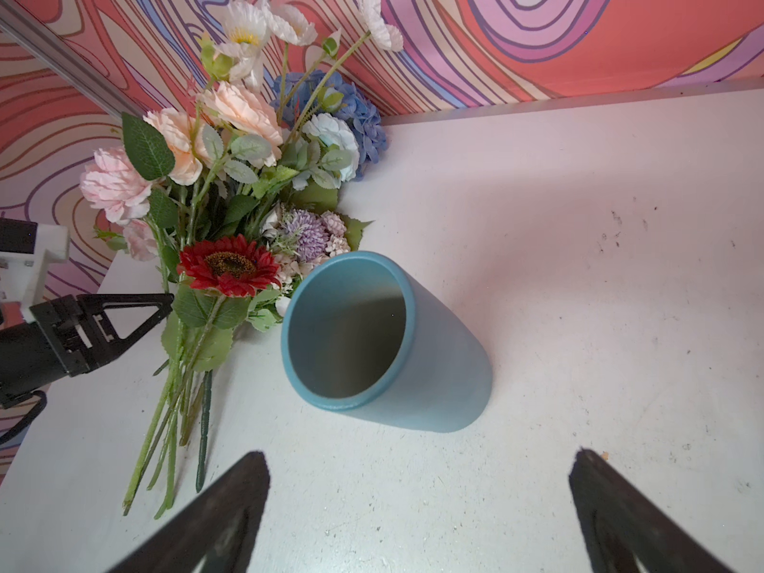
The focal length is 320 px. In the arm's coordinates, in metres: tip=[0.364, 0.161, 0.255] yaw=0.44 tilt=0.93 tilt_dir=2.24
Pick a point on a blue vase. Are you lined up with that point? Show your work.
Blue vase: at (410, 366)
Going straight down, the gripper lands at: (488, 450)
Gap right in the image ≈ -0.011 m
Gap up in the image ≈ 0.035 m
Image right, in the arm's axes = (cos(yaw), sin(yaw)) = (cos(0.44), sin(0.44)) = (0.905, 0.426)
Image up, in the arm's axes = (-sin(yaw), cos(yaw)) = (-0.426, 0.905)
Move = gap right · image right + gap up · image up = -0.011 · (0.905, 0.426) + 0.035 · (-0.426, 0.905) = (-0.025, 0.027) m
Goal = tip + move = (0.364, 0.161) + (-0.025, 0.027) = (0.339, 0.188) m
Distance to move = √((-0.025)² + 0.027²) = 0.037 m
Lined up (within 0.02 m)? 0.037 ≥ 0.02, so no
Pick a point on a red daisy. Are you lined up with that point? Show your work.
Red daisy: at (235, 267)
Going straight down, the gripper lands at: (488, 450)
Gap right in the image ≈ -0.238 m
Gap up in the image ≈ 0.165 m
Image right, in the arm's axes = (cos(yaw), sin(yaw)) = (cos(0.44), sin(0.44)) = (0.905, 0.426)
Image up, in the arm's axes = (-sin(yaw), cos(yaw)) = (-0.426, 0.905)
Move = gap right · image right + gap up · image up = -0.238 · (0.905, 0.426) + 0.165 · (-0.426, 0.905) = (-0.286, 0.048) m
Goal = tip + move = (0.364, 0.161) + (-0.286, 0.048) = (0.078, 0.209) m
Distance to move = √((-0.286)² + 0.048²) = 0.290 m
Lined up (within 0.02 m)? 0.290 ≥ 0.02, so no
